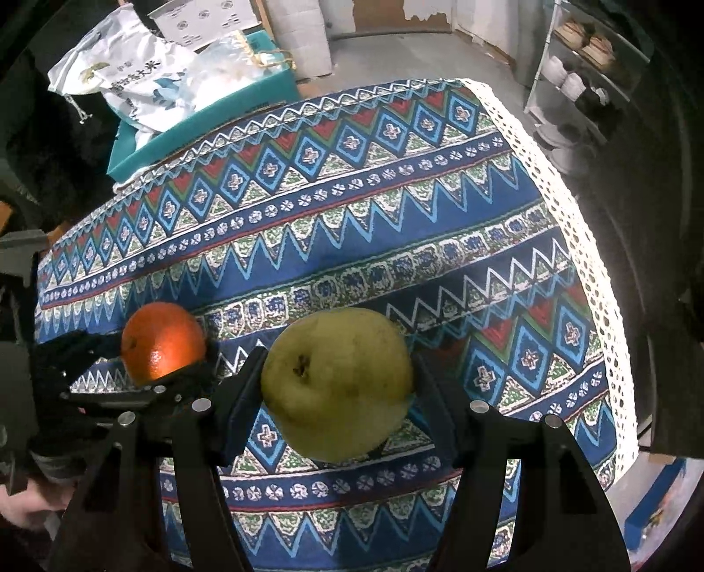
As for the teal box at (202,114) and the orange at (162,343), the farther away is the teal box.
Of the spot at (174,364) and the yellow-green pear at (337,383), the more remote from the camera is the spot at (174,364).
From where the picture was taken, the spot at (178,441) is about 5.6 cm away.
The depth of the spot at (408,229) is 18.5 cm.
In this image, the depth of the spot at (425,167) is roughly 19.4 cm.
